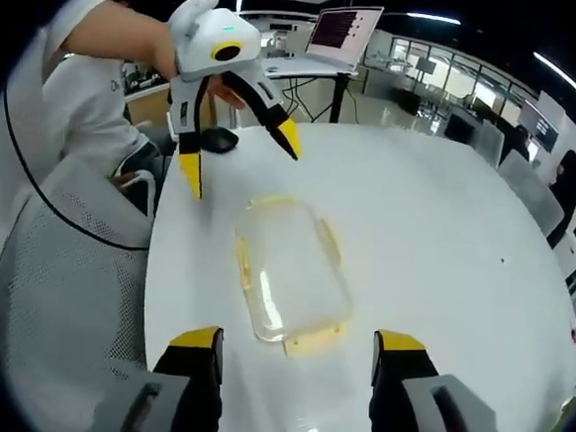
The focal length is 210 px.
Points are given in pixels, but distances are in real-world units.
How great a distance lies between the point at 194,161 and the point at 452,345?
36.2 cm

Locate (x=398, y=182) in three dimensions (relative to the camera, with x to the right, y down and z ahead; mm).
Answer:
(211, -67, 358)

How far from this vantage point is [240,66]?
0.571ft

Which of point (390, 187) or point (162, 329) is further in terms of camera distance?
point (390, 187)

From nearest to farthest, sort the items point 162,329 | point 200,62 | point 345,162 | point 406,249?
point 200,62 → point 162,329 → point 406,249 → point 345,162

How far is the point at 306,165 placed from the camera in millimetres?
365

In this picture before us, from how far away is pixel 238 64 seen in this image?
16.7 cm

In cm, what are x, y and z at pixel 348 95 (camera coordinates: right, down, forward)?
(120.6, -247.3, 361.1)

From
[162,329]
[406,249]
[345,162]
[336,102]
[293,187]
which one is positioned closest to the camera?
[162,329]

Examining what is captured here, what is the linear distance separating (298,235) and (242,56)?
21.4 cm

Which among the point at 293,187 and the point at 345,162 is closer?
the point at 293,187

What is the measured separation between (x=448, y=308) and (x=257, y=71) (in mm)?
365

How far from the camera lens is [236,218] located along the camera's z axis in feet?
0.895

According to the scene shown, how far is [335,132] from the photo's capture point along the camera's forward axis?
1.583 feet

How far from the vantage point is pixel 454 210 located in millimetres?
321

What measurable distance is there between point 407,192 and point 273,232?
259mm

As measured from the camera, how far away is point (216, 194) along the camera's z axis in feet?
0.995

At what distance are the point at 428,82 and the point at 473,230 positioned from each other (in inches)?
214.37

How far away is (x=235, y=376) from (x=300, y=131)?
482mm

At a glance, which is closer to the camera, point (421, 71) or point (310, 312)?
point (310, 312)

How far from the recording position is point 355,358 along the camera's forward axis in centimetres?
16.0

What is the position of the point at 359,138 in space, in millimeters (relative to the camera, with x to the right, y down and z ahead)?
(178, -197, 476)

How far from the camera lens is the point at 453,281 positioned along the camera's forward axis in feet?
0.708
